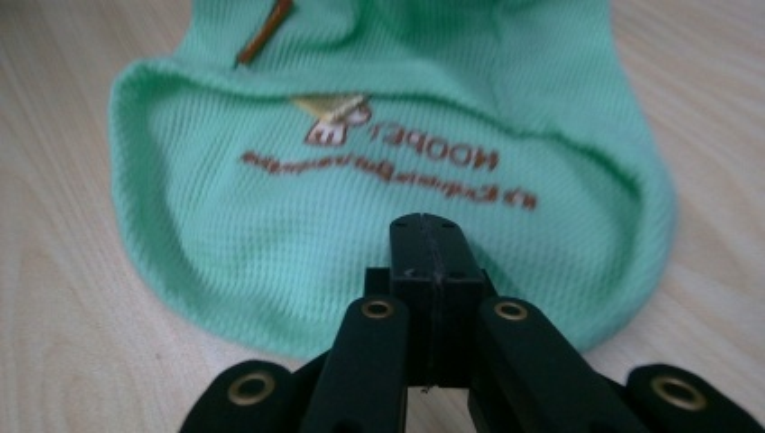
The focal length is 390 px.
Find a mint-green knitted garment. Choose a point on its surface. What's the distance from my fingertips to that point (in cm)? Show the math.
Where the fingertips would meet: at (413, 239), depth ≈ 11.2 cm
Mint-green knitted garment: at (495, 139), depth ≈ 13.2 cm
Forward = object depth − fingertip depth = 13.2 − 11.2 = 2.0 cm
Right of the fingertips ≈ 2.9 cm
Down from the fingertips ≈ -3.2 cm
Distance = √(forward² + right² + down²) = √(2.0² + 2.9² + (-3.2)²) = 4.8 cm
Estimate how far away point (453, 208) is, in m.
0.103
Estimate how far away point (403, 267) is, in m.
0.076
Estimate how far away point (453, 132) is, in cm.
13.4
